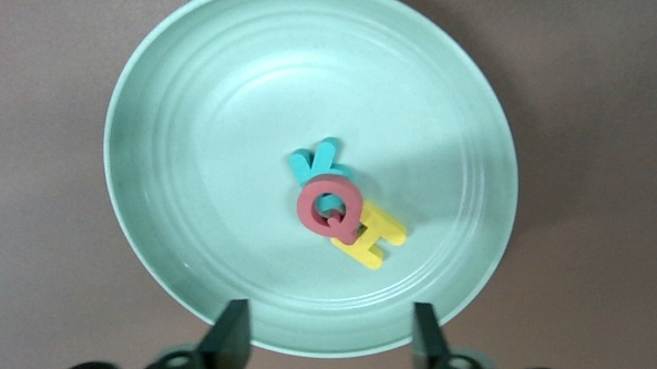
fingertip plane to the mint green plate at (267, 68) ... 52 millimetres
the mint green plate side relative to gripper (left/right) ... Left
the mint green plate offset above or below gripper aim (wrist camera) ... Up: 109 millimetres
